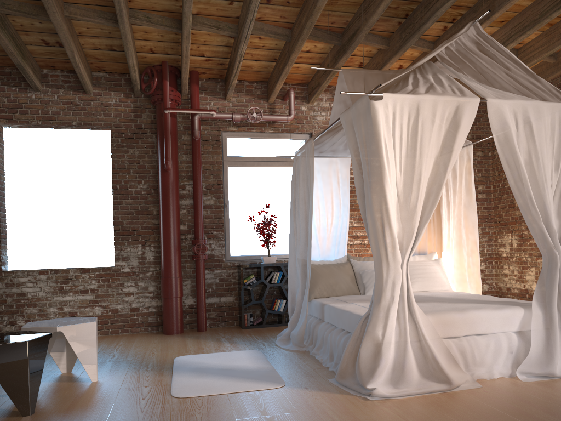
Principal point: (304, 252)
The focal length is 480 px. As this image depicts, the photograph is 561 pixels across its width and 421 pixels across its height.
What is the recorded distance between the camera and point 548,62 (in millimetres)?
6379

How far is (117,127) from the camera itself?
624cm

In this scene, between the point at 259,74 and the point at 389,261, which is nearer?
the point at 389,261

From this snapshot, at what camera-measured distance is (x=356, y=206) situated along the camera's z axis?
23.2 ft

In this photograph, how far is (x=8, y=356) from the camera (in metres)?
3.07

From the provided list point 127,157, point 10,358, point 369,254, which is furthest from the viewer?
point 369,254

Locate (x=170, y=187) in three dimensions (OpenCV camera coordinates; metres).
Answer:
(-1.70, -0.82, 6.11)

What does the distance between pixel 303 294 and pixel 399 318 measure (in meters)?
1.87

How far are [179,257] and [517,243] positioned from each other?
15.9 feet

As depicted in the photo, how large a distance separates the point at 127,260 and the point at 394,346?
4134 mm

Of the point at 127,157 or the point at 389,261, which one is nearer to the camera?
the point at 389,261

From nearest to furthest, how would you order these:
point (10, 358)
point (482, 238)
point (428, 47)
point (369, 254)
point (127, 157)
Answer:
point (10, 358)
point (428, 47)
point (127, 157)
point (369, 254)
point (482, 238)

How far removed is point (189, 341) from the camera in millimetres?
5616

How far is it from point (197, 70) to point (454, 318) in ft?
15.1

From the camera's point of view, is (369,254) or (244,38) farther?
(369,254)

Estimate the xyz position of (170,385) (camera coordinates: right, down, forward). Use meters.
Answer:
(-1.04, 1.03, 3.75)

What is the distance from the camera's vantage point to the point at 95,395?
3.54 metres

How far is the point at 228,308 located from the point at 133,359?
199cm

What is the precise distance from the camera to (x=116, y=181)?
6.23m

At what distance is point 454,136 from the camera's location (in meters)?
3.51

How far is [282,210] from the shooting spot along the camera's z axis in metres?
6.89

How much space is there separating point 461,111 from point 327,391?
88.4 inches

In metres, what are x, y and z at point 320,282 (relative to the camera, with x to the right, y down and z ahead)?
(0.17, 0.33, 5.25)
